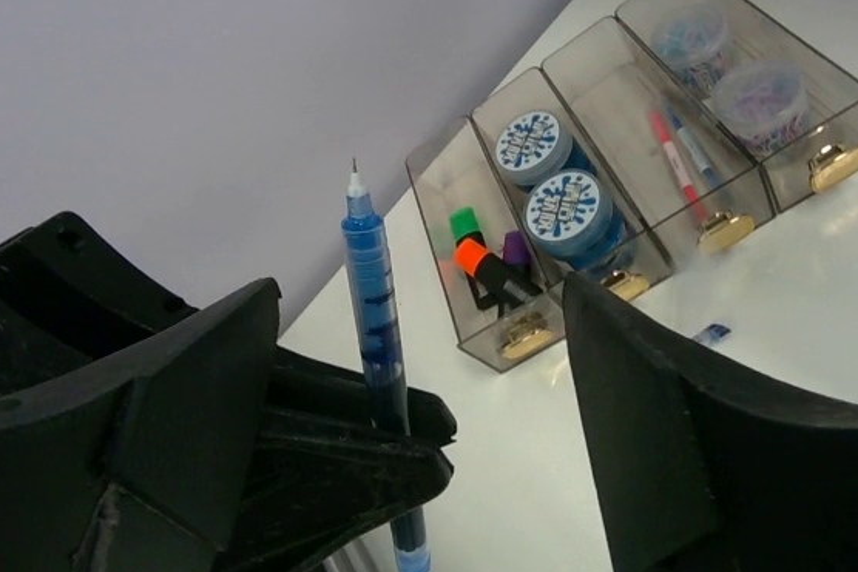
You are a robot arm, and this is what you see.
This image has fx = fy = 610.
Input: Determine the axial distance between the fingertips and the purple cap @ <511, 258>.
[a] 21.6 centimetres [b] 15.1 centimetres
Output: [a] 21.6 centimetres
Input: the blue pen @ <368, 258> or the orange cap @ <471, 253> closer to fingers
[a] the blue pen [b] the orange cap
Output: [a] the blue pen
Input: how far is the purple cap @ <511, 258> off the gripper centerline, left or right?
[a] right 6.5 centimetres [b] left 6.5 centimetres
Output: [a] right 6.5 centimetres
